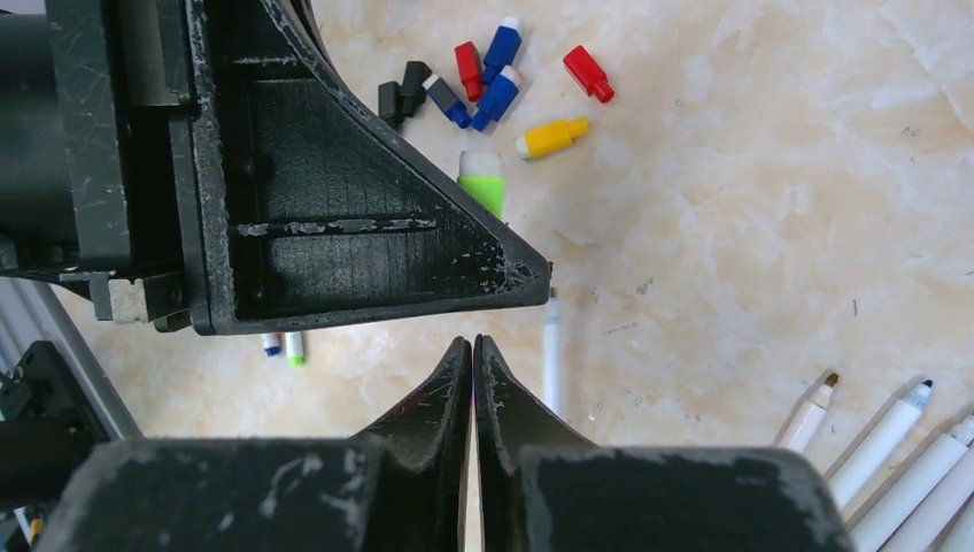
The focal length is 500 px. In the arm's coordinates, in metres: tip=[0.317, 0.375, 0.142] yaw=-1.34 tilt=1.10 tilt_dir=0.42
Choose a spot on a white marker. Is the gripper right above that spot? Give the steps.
White marker: pixel (890, 430)
Spot straight below the gripper: (559, 362)
Error right in the picture ≈ 0.141 m
Error up in the picture ≈ -0.031 m
Picture right, in the arm's axes = (cos(yaw), sin(yaw)) = (cos(-1.34), sin(-1.34)) = (0.229, -0.973)
Picture up, in the arm's axes = (-sin(yaw), cos(yaw)) = (0.973, 0.229)
Move = error right × picture right + error up × picture up = 0.141 × (0.229, -0.973) + (-0.031) × (0.973, 0.229) = (0.002, -0.144) m
Target = tip + move = (0.317, 0.375) + (0.002, -0.144) = (0.319, 0.231) m
Length of the move = √(0.002² + (-0.144)²) = 0.144 m
Lined up (within 0.02 m)? 0.144 ≥ 0.02, so no
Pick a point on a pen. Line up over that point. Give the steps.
Pen: pixel (803, 426)
Spot straight below the gripper: (559, 362)
Error right in the picture ≈ 0.109 m
Error up in the picture ≈ -0.030 m
Picture right, in the arm's axes = (cos(yaw), sin(yaw)) = (cos(-1.34), sin(-1.34)) = (0.229, -0.973)
Picture up, in the arm's axes = (-sin(yaw), cos(yaw)) = (0.973, 0.229)
Move = error right × picture right + error up × picture up = 0.109 × (0.229, -0.973) + (-0.030) × (0.973, 0.229) = (-0.004, -0.113) m
Target = tip + move = (0.317, 0.375) + (-0.004, -0.113) = (0.313, 0.262) m
Length of the move = √((-0.004)² + (-0.113)²) = 0.113 m
Lined up already (within 0.02 m)? 0.113 ≥ 0.02, so no
